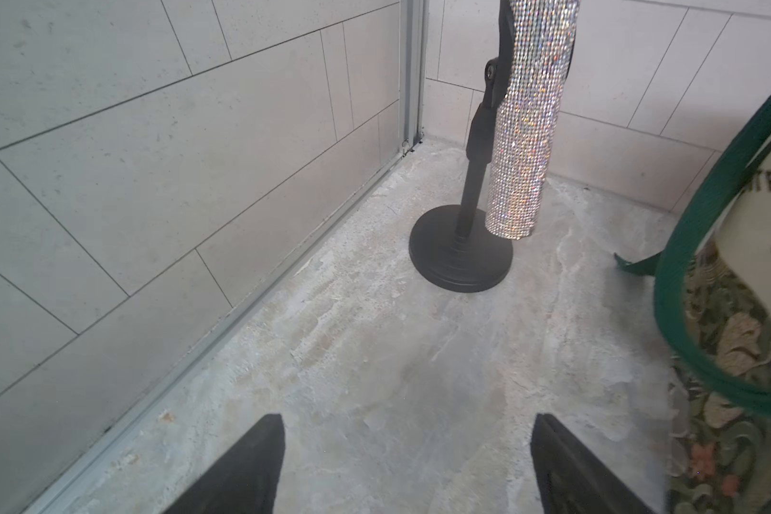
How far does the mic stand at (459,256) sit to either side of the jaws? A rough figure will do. Right 48 mm.
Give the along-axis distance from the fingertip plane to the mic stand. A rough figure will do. 221 mm.
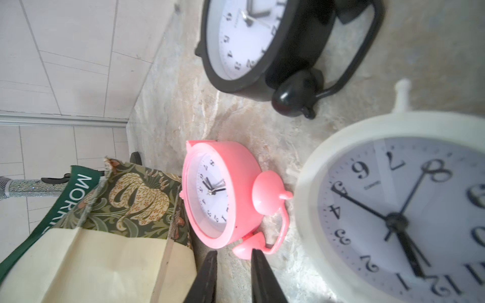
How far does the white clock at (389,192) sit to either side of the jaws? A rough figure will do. Right 68 mm.
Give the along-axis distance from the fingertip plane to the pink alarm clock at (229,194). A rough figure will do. 53 mm.
